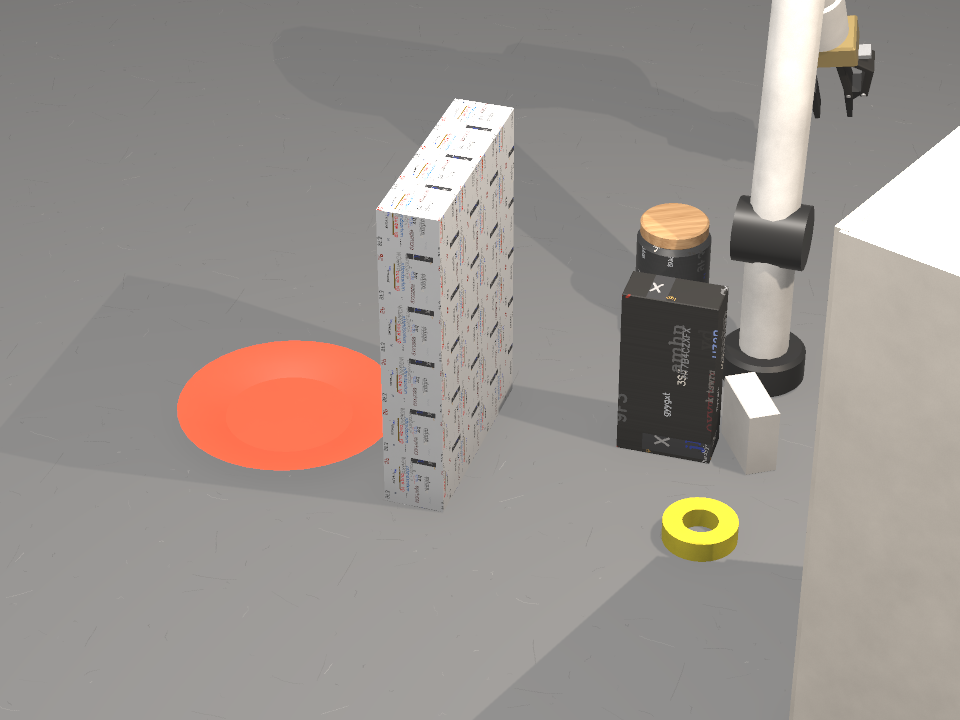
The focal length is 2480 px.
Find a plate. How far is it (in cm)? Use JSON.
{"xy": [284, 405], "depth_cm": 233.2}
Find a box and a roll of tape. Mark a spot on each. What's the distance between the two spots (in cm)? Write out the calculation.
Box: at (446, 302), depth ≈ 209.3 cm
Roll of tape: at (700, 541), depth ≈ 213.9 cm
Difference in the image plane ≈ 30.0 cm
Depth difference = 213.9 - 209.3 = 4.6 cm
Distance = √(difference in the image plane² + depth difference²) = √(30.0² + 4.6²) = 30.4 cm
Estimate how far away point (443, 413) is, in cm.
214.6
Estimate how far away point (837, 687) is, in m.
1.891
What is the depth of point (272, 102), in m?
2.825
